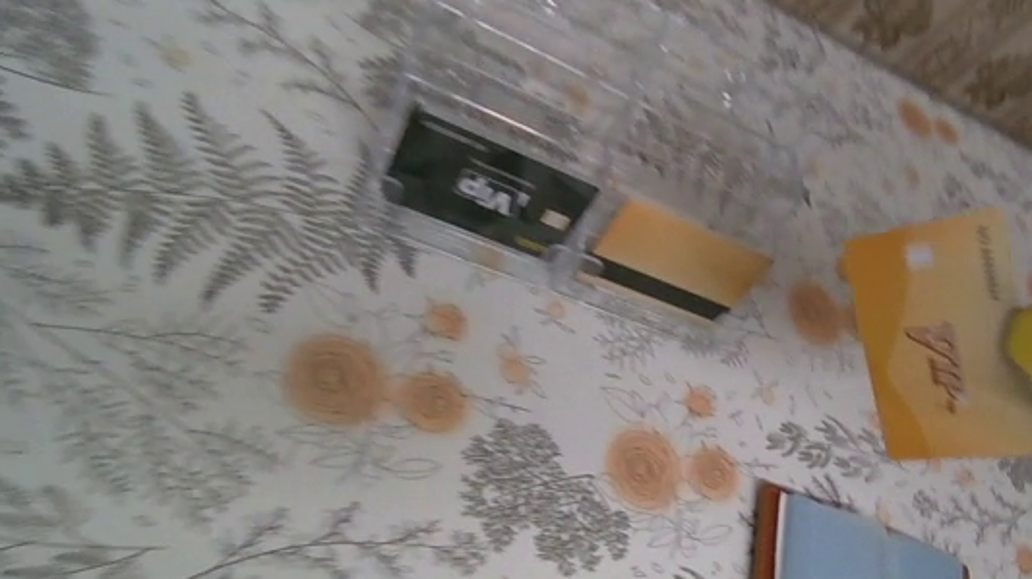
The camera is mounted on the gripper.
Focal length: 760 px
Input: From this photo, how wide is the pale orange credit card seen at (932, 283)?
1) 0.6 inches
2) 1.8 inches
3) 1.0 inches
4) 0.3 inches
Output: 2)
Input: Report the longest visible dimension of the black card seen at (463, 179).
1) 2.2 inches
2) 3.3 inches
Output: 2)
Input: Who is nearer to the camera, the black card seen at (463, 179) or the pale orange credit card seen at (932, 283)?
1) the pale orange credit card
2) the black card
Output: 1)
